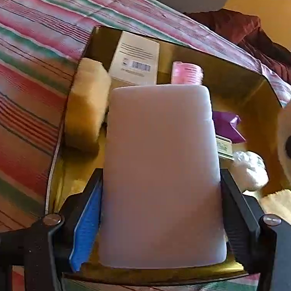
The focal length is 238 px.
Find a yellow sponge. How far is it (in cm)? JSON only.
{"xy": [85, 107], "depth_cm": 17.6}
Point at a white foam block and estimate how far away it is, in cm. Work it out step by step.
Location: (162, 176)
Edges: (103, 176), (219, 176)
Apparent size = 219 − 103 = 116 px
Physical size ≈ 5.4 cm
Depth = focal length × physical size / apparent size = 238 × 5.4 / 116 = 11.1 cm
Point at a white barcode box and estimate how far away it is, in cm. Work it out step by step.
Location: (135, 64)
Edges: (113, 54), (157, 68)
Apparent size = √((157 − 113)² + (68 − 54)²) = 46 px
Physical size ≈ 5.1 cm
Depth = focal length × physical size / apparent size = 238 × 5.1 / 46 = 26.4 cm
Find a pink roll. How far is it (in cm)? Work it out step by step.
Location: (186, 72)
Edges: (171, 72), (202, 74)
Apparent size = √((202 − 171)² + (74 − 72)²) = 31 px
Physical size ≈ 3.6 cm
Depth = focal length × physical size / apparent size = 238 × 3.6 / 31 = 27.6 cm
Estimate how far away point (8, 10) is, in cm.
31.6
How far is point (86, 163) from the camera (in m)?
0.21
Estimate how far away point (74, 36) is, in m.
0.33
